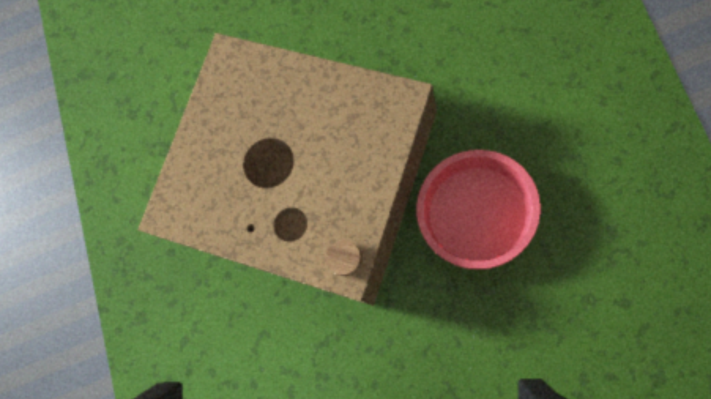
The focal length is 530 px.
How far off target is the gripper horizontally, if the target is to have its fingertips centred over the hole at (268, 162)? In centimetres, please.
15.4
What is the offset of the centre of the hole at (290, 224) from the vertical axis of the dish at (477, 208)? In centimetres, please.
11.1
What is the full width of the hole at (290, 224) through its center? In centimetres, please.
2.1
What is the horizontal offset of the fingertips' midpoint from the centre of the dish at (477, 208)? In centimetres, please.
10.5
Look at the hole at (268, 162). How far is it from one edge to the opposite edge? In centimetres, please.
3.2
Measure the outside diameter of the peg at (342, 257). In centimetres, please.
2.0
